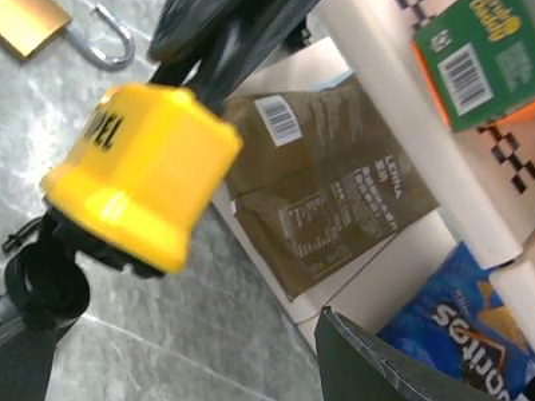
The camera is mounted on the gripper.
Q: Estimate the distance from the fingertips to the brass padlock at (x=20, y=15). Round it. Say it as you would aloud.
A: forty-one centimetres
